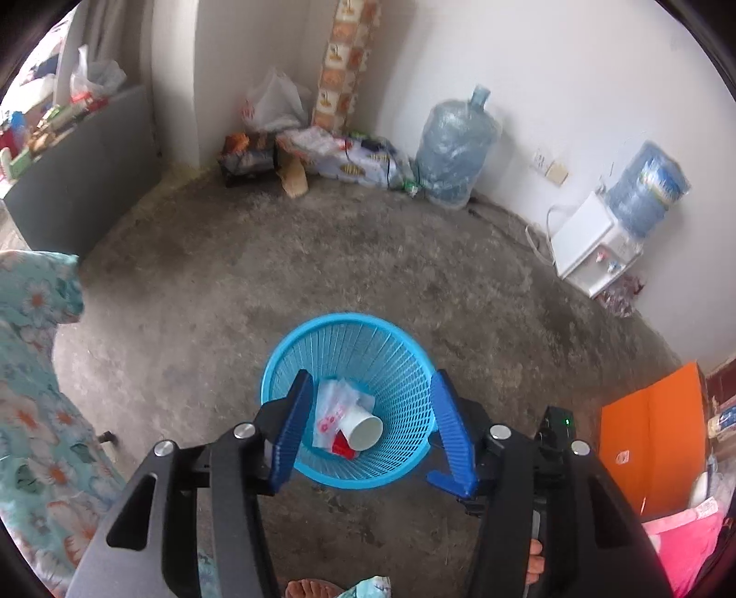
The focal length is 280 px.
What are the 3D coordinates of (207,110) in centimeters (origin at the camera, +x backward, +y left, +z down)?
(-66.9, 54.7, -67.9)

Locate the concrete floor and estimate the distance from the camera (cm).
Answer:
(230, 285), 64.5 cm

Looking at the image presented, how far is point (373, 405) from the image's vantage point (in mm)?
551

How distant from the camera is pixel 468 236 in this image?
0.968m

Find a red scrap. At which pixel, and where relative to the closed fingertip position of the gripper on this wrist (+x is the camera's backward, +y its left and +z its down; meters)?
[343,446], offset (-0.349, 0.045, 0.219)

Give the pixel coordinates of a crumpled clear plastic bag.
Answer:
[336,405]

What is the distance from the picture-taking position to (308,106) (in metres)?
0.922

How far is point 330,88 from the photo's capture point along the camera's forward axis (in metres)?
0.799

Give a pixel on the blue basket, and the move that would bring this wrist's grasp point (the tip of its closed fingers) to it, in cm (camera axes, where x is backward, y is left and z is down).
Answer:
(400, 341), offset (-30.3, -5.1, 1.4)

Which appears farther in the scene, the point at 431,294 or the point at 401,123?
the point at 401,123

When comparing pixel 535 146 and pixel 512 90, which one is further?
pixel 535 146

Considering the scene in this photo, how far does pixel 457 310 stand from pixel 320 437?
0.510 m

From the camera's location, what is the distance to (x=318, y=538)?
418 millimetres

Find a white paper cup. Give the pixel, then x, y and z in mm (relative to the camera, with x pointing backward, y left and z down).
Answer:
[366, 428], at (-462, 3, 207)

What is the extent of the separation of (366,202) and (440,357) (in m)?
0.567

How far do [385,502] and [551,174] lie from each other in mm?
1324

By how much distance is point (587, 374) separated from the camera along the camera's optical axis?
80.0cm

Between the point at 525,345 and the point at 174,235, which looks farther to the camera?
the point at 525,345

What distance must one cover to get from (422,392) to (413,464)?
118 millimetres

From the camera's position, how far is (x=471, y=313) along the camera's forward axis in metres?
0.786

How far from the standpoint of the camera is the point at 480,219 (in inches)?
41.41

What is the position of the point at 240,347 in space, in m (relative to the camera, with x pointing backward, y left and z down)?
(-0.579, 0.281, 0.084)
